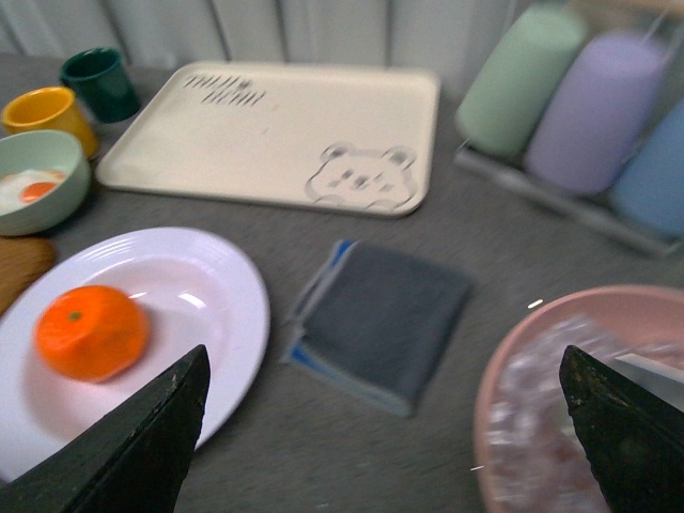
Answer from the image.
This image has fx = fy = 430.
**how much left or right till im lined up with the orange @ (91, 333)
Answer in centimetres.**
left: 18.5 cm

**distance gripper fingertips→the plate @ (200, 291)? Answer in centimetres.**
30.5 cm

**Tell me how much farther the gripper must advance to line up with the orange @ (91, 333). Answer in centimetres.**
15.6 cm

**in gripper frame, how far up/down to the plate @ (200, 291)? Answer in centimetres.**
down: 14.0 cm

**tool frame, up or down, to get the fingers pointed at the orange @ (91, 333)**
down

